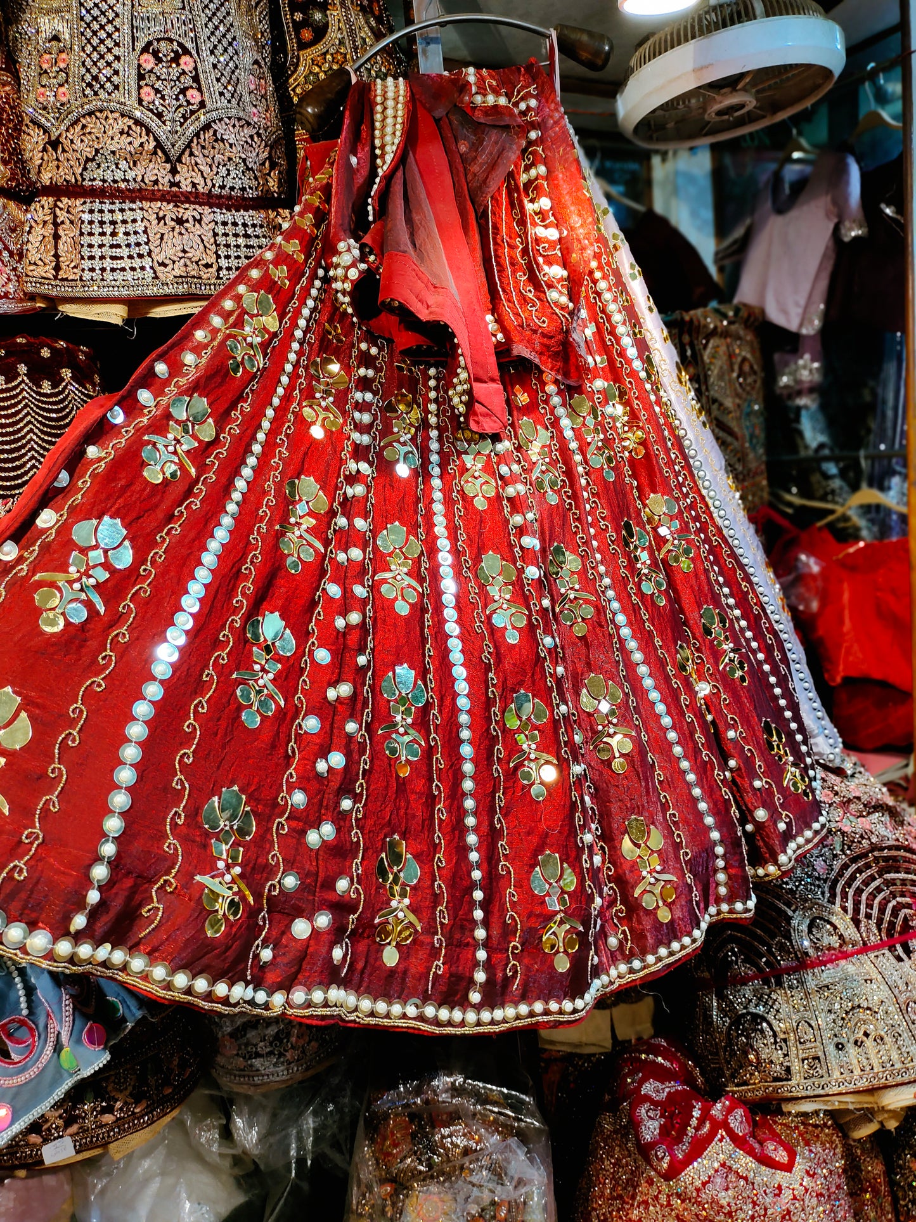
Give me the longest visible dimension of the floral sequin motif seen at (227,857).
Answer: 0.14 metres
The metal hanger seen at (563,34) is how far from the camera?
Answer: 1.26 metres
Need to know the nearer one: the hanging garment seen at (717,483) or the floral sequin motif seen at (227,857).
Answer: the floral sequin motif
